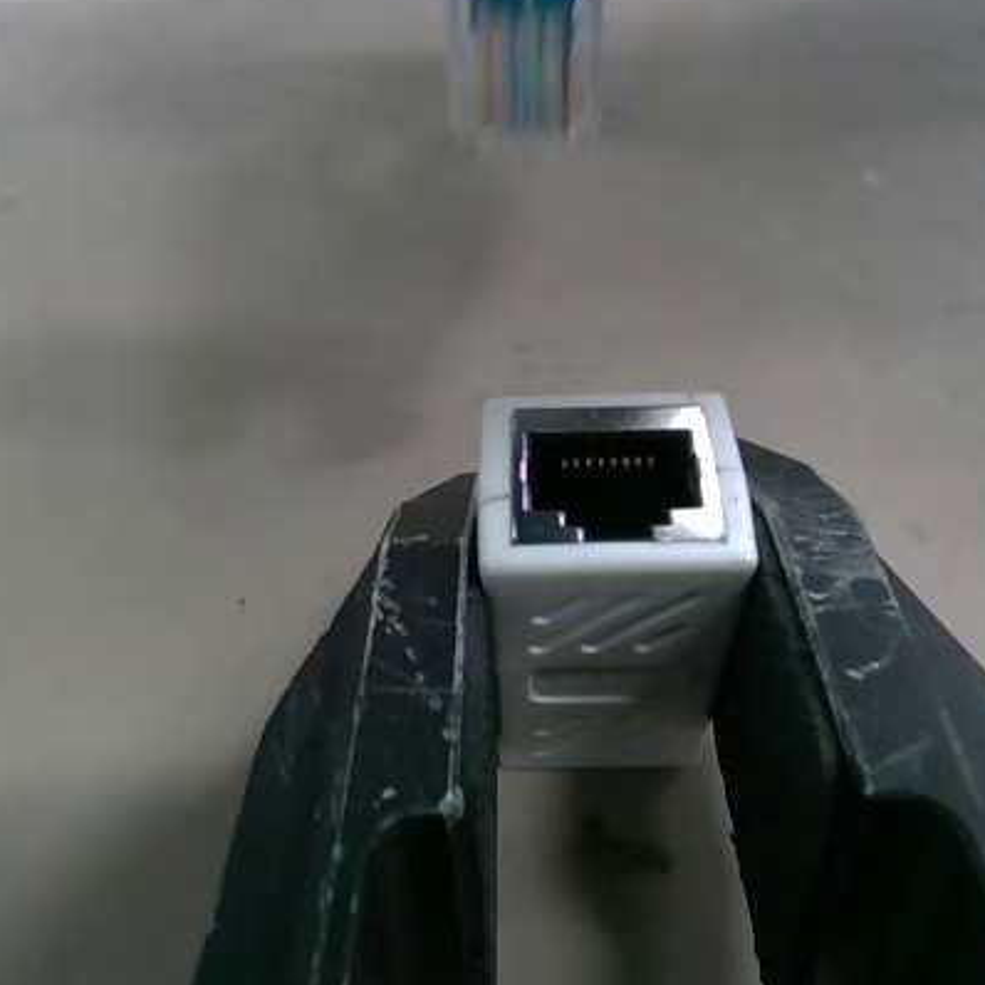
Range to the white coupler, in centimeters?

Roughly 7.3 centimeters.

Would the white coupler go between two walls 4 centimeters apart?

yep

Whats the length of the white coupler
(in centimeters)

My estimate is 3.4 centimeters.

